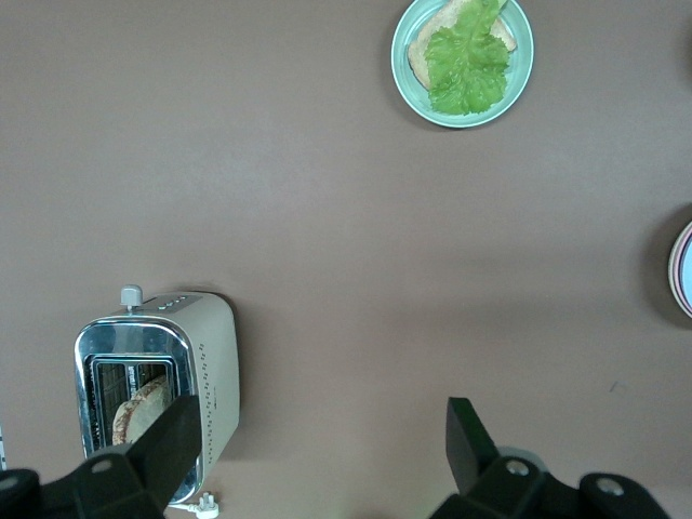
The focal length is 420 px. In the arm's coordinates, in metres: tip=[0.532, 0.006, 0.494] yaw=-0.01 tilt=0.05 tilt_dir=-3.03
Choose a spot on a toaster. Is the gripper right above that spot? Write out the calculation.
Toaster: pixel (164, 348)
Where the gripper would land: (359, 274)
Gap right in the picture ~ -0.229 m
Gap up in the picture ~ -0.066 m
Picture right, in the arm's axes = (cos(yaw), sin(yaw)) = (cos(-0.01), sin(-0.01)) = (1.000, -0.010)
Picture up, in the arm's axes = (-sin(yaw), cos(yaw)) = (0.010, 1.000)
Move = gap right * picture right + gap up * picture up = -0.229 * (1.000, -0.010) + (-0.066) * (0.010, 1.000) = (-0.230, -0.064) m
Target = tip + move = (0.532, 0.006) + (-0.230, -0.064) = (0.302, -0.058) m
Distance to move = sqrt((-0.230)**2 + (-0.064)**2) = 0.239 m
Lined up (within 0.02 m)? 0.239 >= 0.02, so no
